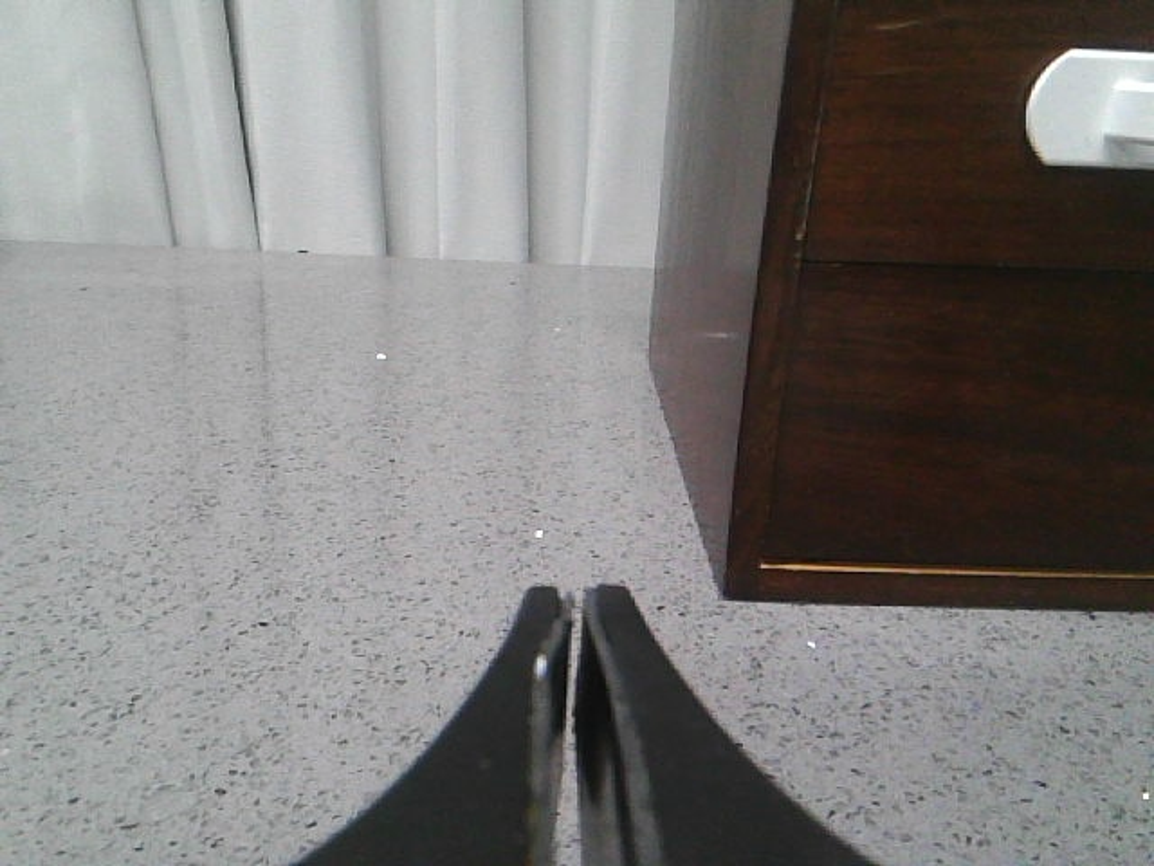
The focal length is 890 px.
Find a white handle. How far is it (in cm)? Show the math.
Location: (1091, 109)
Endpoints: (1089, 49), (1089, 166)
Span in pixels = 166 − 49 = 117 px
Physical span ≈ 3.0 cm
Depth = focal length × physical span ÷ span in pixels = 890 × 3.0 ÷ 117 = 22.8 cm
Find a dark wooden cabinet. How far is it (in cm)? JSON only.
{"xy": [713, 325], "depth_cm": 32.5}
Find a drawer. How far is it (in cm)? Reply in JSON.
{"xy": [983, 136], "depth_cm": 24.7}
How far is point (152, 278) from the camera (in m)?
0.653
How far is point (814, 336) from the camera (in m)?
0.267
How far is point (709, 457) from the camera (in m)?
0.325
